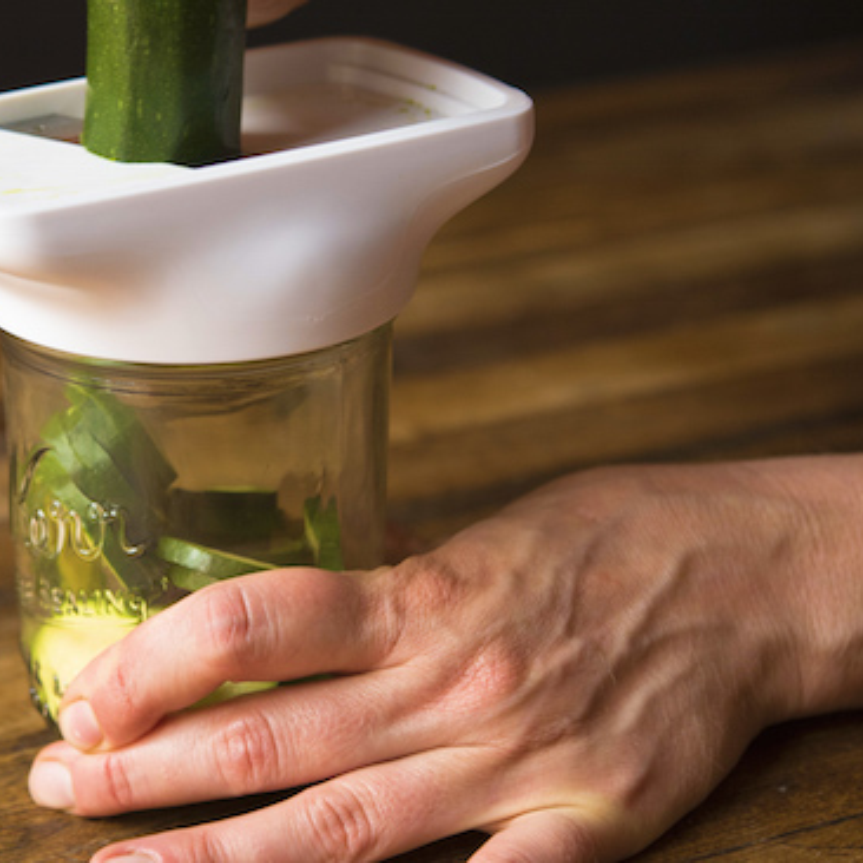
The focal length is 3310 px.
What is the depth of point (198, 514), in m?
0.700
